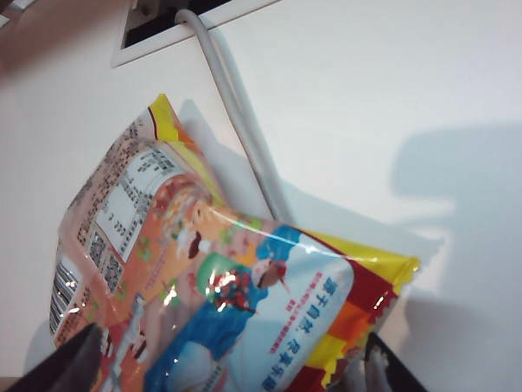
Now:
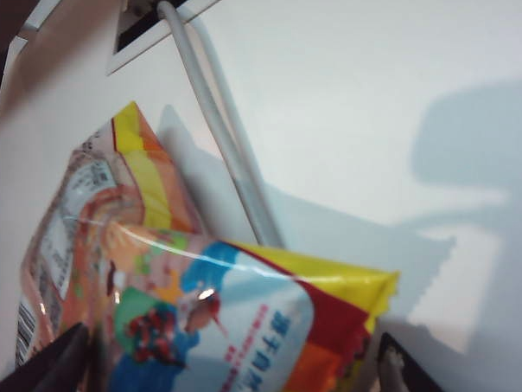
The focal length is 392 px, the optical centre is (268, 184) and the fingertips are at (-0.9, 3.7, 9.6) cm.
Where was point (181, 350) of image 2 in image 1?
[254, 301]
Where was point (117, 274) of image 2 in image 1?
[202, 242]
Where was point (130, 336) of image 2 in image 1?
[212, 288]
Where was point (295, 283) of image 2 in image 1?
[343, 259]
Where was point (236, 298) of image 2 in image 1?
[299, 267]
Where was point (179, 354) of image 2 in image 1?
[252, 303]
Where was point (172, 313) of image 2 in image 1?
[248, 273]
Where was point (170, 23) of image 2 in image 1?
[197, 31]
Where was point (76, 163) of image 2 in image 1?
[131, 148]
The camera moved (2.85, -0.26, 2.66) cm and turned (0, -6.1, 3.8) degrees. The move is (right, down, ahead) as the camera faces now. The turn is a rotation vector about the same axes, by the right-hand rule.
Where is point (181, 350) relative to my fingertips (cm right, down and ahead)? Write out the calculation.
Match in image 1: (254, 301)
Lens distortion: small
Corrected for the turn = (254, 301) rotated by (0, 6.1, -3.8) degrees = (304, 301)
Parallax in x = 304 - 181 = 123 px
Pixels from centre = 304 - 268 = 36 px
Depth = (focal length * move right - pixels from centre * move ahead) / parallax = (392 * 2.85 - 36 * 2.66) / 123 = (1117.2 - 95.76) / 123 = 1021.44 / 123 = 8.3 cm
Right of the camera = (x - centre x) * depth / focal length = (181 - 268) * 8.3 / 392 = -1.8 cm
Down from the camera = (y - centre y) * depth / focal length = (350 - 184) * 8.3 / 392 = 3.5 cm
From the fingertips = (right, down, depth) - fingertips = (-1.8, 3.5, 8.3) - (-0.9, 3.7, 9.6) = (-0.9, -0.2, -1.3) cm
Between the fingers? yes
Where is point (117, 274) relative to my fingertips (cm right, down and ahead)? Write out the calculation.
Match in image 1: (202, 242)
Lens distortion: small
Corrected for the turn = (202, 242) rotated by (0, 6.1, -3.8) degrees = (248, 244)
Parallax in x = 248 - 117 = 131 px
Pixels from centre = 248 - 268 = -20 px
Depth = (focal length * move right - pixels from centre * move ahead) / parallax = (392 * 2.85 - (-20) * 2.66) / 131 = (1117.2 - (-53.2)) / 131 = 1170.4 / 131 = 8.9 cm
Right of the camera = (x - centre x) * depth / focal length = (117 - 268) * 8.9 / 392 = -3.4 cm
Down from the camera = (y - centre y) * depth / focal length = (274 - 184) * 8.9 / 392 = 2.0 cm
From the fingertips = (right, down, depth) - fingertips = (-3.4, 2.0, 8.9) - (-0.9, 3.7, 9.6) = (-2.5, -1.7, -0.7) cm
Between the fingers? maybe
